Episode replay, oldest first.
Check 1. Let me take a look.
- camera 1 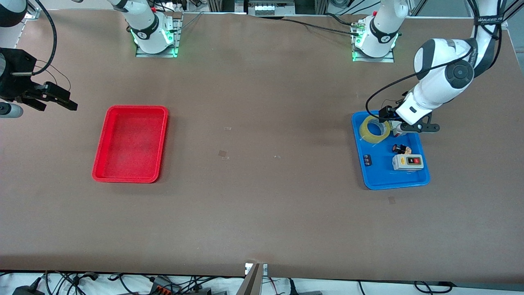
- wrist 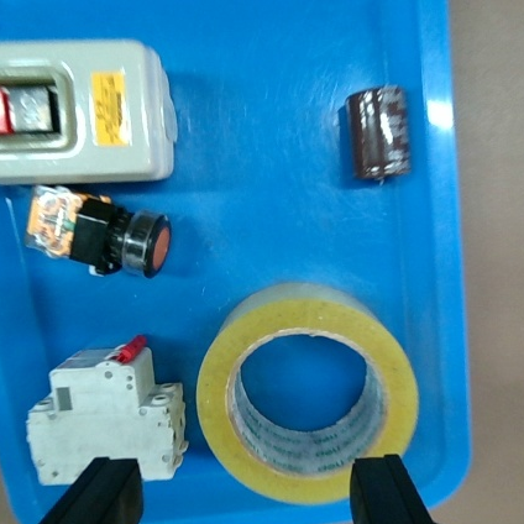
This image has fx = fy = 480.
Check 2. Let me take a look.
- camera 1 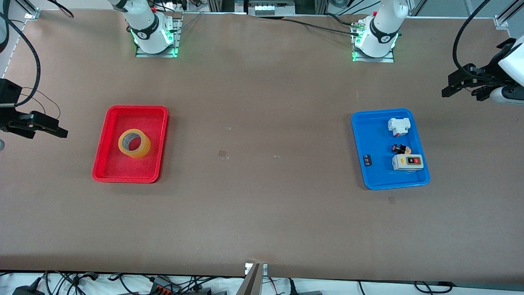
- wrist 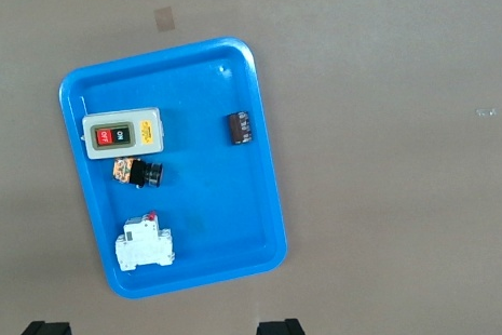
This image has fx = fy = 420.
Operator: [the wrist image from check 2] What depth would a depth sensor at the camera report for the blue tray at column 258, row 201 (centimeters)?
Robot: 61.6 cm from the camera.
